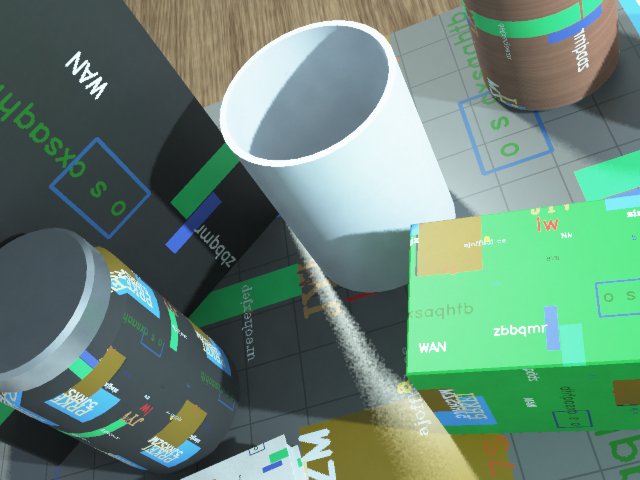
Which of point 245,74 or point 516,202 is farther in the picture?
point 516,202

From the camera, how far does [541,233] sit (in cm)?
28.1

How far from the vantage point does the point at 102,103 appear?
320mm

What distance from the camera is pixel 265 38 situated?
5.976ft

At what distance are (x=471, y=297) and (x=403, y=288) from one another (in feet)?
0.32

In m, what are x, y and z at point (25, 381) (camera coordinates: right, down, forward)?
(-0.109, 0.053, 0.274)

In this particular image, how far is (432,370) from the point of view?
0.880 ft

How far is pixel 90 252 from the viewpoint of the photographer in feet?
0.95

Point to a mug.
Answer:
[351,178]

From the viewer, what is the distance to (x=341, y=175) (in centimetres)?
30.2

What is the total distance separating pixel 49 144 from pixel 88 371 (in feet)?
0.32

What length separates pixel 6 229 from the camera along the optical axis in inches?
12.37

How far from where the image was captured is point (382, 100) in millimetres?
295

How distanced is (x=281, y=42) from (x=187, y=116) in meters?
0.06

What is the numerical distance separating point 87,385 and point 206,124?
14.3cm

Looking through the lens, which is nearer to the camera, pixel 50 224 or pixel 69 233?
pixel 69 233

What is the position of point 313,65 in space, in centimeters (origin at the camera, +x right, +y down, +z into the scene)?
(-0.3, -8.4, 35.4)

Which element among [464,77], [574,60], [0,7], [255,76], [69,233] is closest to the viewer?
[0,7]
